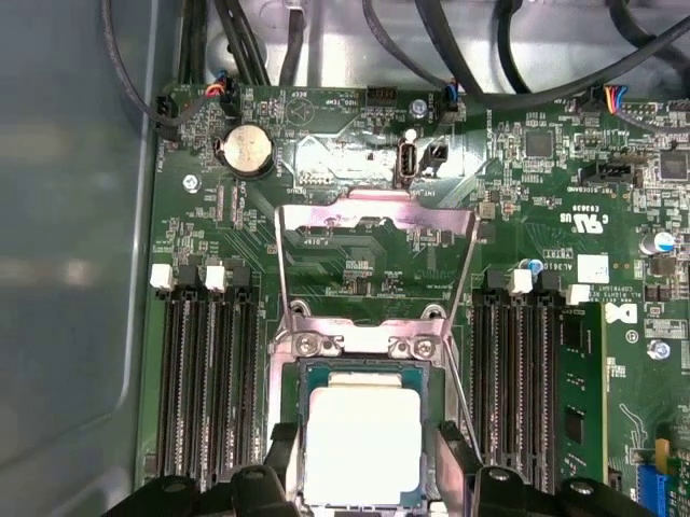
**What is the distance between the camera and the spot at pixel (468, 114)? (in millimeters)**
The depth is 183 mm.

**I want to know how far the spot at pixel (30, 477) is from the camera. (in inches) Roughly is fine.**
5 in from the camera.

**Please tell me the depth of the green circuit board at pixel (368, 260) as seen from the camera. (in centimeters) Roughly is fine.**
Roughly 18 cm from the viewpoint.

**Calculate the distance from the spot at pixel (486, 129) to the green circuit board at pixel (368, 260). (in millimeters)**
They're about 76 mm apart.

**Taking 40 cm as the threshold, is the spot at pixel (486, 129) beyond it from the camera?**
No.

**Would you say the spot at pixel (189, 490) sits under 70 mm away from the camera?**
No.

